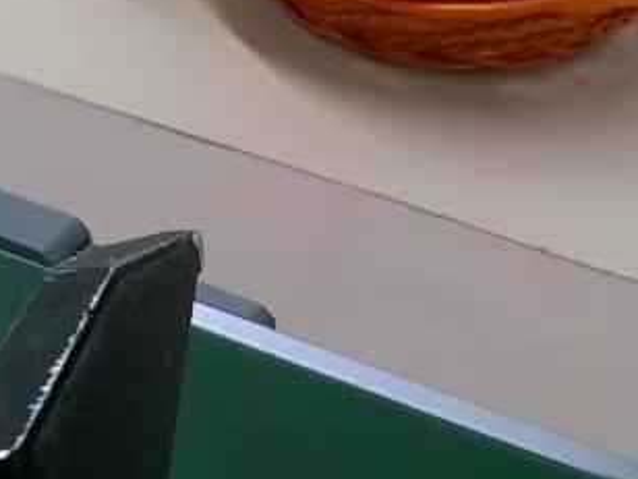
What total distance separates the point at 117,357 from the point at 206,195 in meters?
0.217

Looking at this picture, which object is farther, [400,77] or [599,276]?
[400,77]

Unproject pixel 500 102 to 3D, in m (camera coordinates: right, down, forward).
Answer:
(0.076, -0.058, 0.339)

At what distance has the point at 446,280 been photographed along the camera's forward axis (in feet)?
0.866

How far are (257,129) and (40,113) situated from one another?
0.269ft

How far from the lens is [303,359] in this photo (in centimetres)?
16.3

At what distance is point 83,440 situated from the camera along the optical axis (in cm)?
6.7

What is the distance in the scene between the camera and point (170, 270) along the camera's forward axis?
0.090 m

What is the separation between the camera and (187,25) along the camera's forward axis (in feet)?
1.216

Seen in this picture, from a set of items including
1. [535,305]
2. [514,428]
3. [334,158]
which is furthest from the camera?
[334,158]

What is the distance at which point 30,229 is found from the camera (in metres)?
0.188

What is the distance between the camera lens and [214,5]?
38.4cm

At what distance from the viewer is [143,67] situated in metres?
0.345

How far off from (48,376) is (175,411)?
30mm

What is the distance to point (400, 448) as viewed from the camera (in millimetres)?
150

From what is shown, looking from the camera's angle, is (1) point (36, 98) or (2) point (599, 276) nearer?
(2) point (599, 276)

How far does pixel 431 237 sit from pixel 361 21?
0.097 m

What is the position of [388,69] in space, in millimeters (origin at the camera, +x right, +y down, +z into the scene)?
(30, -74, 352)

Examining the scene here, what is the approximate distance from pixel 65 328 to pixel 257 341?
0.098 m

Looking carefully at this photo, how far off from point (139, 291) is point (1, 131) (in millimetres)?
254

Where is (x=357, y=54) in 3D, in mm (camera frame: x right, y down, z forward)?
(17, -82, 359)

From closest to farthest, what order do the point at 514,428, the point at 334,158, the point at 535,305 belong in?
1. the point at 514,428
2. the point at 535,305
3. the point at 334,158

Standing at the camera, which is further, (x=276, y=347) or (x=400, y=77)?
(x=400, y=77)
